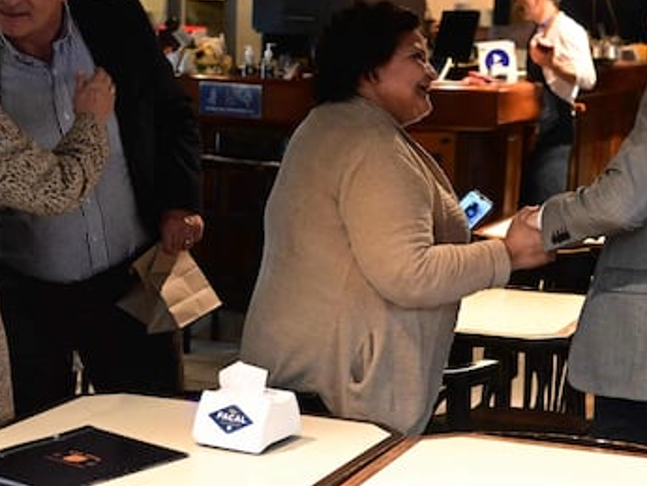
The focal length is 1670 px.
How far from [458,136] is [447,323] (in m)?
6.33

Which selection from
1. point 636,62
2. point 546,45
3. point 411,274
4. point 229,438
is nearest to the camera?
point 229,438

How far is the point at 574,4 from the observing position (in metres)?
20.6

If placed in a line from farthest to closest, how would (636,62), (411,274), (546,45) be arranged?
(636,62) > (546,45) > (411,274)

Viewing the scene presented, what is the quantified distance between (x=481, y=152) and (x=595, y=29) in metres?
10.8

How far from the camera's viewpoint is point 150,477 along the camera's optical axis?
2.82 meters

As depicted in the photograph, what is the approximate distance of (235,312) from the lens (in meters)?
8.92

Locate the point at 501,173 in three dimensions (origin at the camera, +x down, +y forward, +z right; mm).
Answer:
(-427, 10364, 1091)

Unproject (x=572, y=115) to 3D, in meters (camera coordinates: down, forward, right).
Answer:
(-0.79, 10.41, 1.53)

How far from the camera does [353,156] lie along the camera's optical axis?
362cm

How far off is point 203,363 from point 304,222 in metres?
4.27

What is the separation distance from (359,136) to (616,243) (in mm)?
645

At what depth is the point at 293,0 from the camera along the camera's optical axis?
1156cm

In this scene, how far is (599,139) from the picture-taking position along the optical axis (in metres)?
13.4

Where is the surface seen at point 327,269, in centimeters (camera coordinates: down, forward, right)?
(6, 366, 1)

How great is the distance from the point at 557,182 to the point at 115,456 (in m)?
7.73

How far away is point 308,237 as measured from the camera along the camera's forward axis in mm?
3677

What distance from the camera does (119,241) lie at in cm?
399

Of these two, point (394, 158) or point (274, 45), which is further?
point (274, 45)

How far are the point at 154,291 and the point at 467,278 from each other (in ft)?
2.57

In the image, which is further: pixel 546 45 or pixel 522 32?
pixel 522 32

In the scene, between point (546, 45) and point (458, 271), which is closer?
point (458, 271)

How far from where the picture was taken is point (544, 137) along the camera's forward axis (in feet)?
34.1
